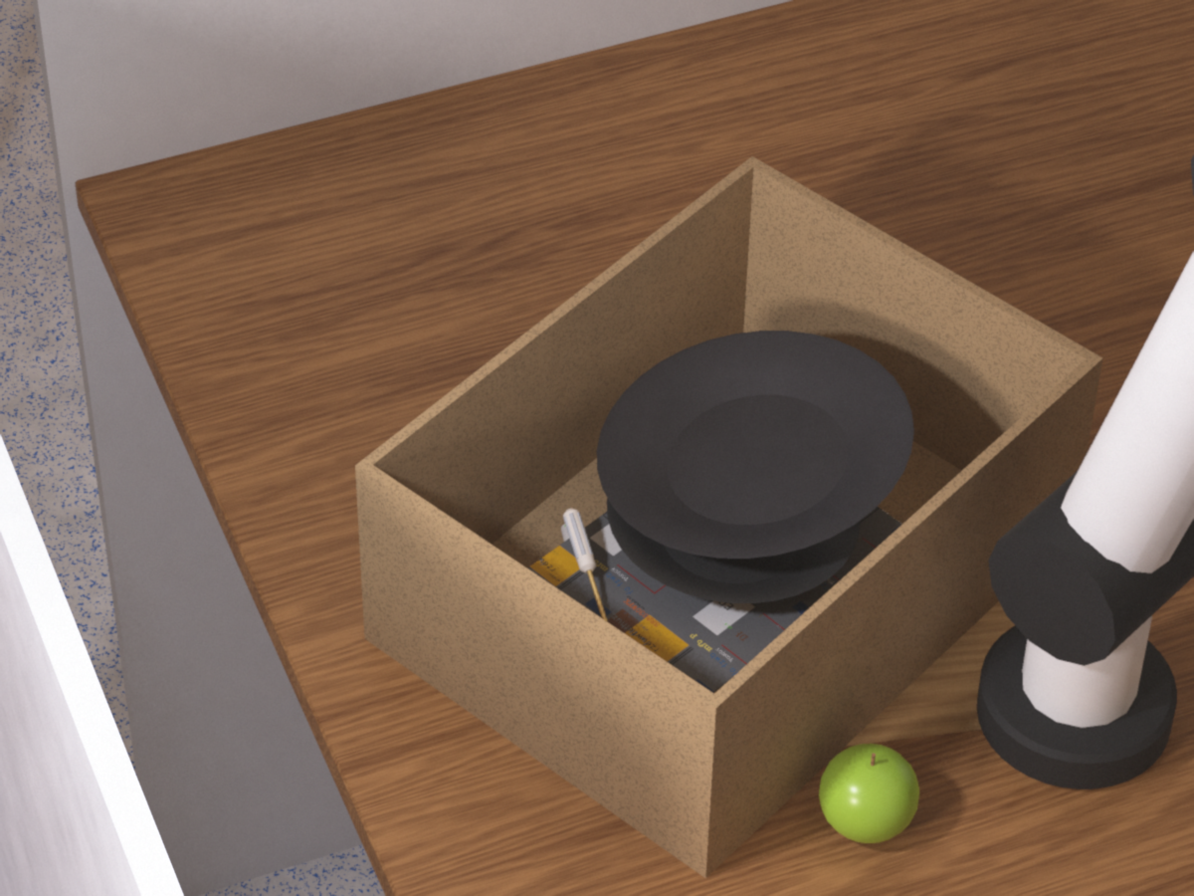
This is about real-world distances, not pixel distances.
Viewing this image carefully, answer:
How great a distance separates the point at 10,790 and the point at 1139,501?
82.6cm

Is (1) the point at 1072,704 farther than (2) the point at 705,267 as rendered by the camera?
No

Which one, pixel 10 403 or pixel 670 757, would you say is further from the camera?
pixel 10 403

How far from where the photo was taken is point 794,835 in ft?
7.243

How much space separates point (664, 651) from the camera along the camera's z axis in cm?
222.7

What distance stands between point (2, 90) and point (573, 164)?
164.9 cm

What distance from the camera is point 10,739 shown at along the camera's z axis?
2.272 meters

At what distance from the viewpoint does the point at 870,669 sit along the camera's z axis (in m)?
2.224

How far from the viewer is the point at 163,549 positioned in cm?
295.6

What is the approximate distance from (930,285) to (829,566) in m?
0.222

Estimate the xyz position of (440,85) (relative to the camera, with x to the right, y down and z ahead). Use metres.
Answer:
(-0.124, -0.286, 2.709)

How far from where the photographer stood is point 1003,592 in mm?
2165

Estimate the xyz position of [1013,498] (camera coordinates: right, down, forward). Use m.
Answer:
(0.275, 0.033, 2.271)

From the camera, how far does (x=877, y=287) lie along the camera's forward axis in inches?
93.65

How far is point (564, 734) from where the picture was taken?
220.4 centimetres

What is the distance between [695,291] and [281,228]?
0.359 meters

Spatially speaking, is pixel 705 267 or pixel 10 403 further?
pixel 10 403

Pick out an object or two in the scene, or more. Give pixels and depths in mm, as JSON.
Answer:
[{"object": "plate", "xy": [754, 444], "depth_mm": 2305}]
